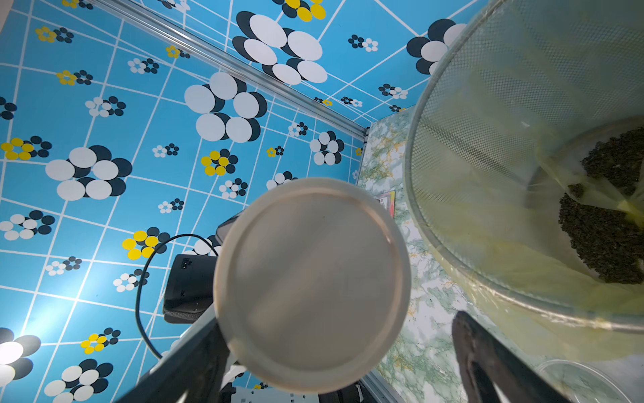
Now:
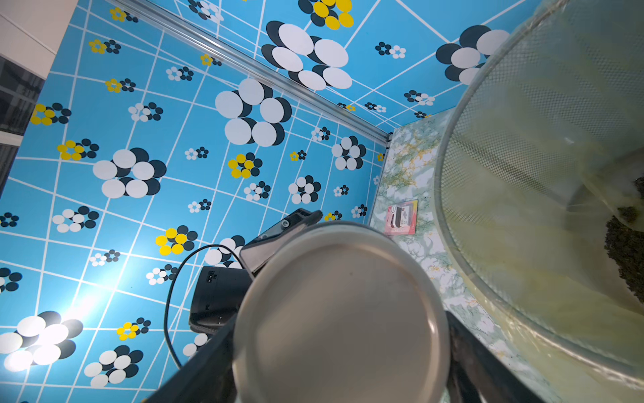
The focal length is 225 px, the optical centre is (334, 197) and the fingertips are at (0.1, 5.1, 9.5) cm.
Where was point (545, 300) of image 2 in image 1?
[503, 263]
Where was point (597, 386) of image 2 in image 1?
[544, 331]
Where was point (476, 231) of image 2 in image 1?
[444, 209]
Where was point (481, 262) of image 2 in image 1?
[448, 235]
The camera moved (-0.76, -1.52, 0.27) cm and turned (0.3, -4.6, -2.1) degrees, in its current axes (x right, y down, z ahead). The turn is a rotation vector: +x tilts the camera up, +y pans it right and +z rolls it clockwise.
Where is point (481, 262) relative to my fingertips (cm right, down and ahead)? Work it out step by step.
Match in image 1: (448, 235)
Lens distortion: small
Corrected for the turn = (448, 235) rotated by (-0.3, 4.6, 2.1) degrees = (470, 243)
Disparity in y = 243 - 262 = -19 px
Pixels from centre = 243 - 197 = 46 px
Depth = (focal length * move down - pixels from centre * move ahead) / disparity = (225 * (-1.52) - 46 * 0.27) / (-19) = (-342 - 12.42) / (-19) = -354.42 / (-19) = 18.7 cm
Right of the camera ≈ 12.2 cm
Down from the camera ≈ 5.0 cm
Offset = (right, down, depth) - fingertips = (12.2, 5.0, 18.7) - (0.1, 5.1, 9.5) = (12.1, -0.1, 9.2) cm
Between the fingers? no
